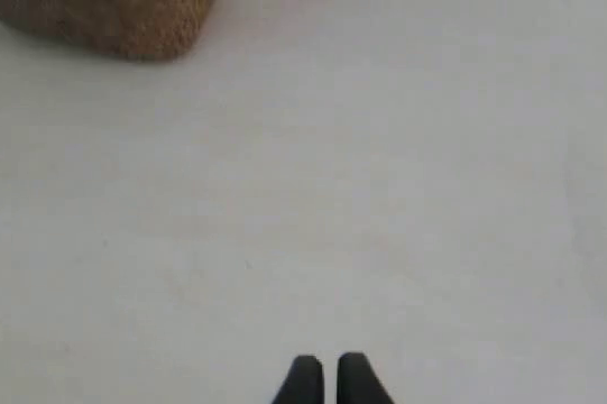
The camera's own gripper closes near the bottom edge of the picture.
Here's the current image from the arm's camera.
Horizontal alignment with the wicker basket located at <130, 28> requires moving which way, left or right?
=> left
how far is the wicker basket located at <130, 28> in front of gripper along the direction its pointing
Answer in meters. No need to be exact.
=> 0.34 meters
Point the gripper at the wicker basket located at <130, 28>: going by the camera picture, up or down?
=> up
